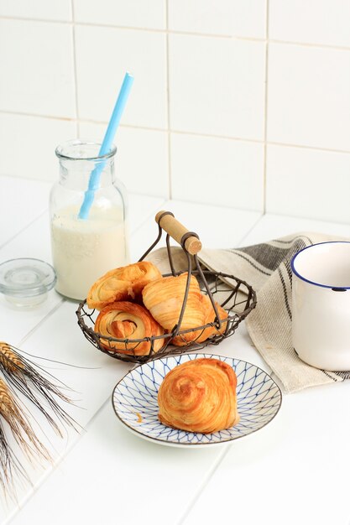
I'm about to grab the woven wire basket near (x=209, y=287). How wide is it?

0.16 m

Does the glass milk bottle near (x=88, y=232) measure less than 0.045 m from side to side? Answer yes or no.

No

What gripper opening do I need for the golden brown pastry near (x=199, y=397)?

0.07 m

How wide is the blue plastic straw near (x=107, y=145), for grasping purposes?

0.01 m

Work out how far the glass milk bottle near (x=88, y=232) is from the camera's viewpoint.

1.48 m

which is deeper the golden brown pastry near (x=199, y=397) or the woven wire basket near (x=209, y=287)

The woven wire basket

